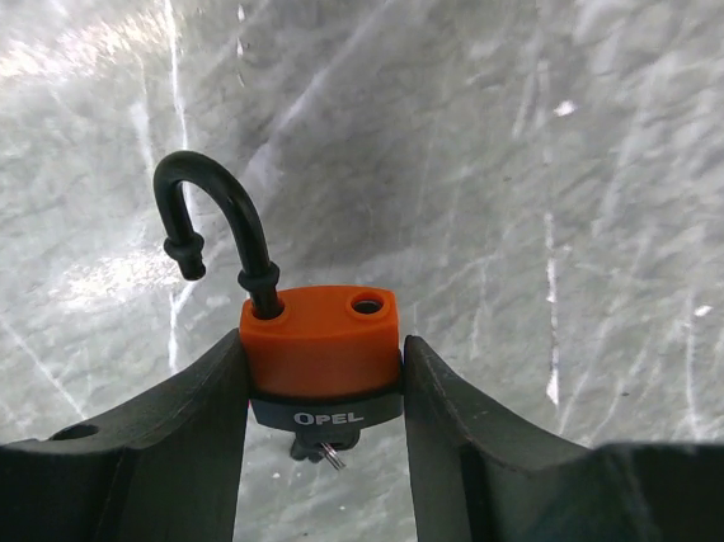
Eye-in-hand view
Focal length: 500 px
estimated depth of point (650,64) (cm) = 20.1
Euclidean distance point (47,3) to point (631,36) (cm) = 20.5
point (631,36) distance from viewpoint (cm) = 19.5
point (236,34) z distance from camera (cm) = 16.4
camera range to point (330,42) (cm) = 17.1
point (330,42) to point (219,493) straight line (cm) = 14.4
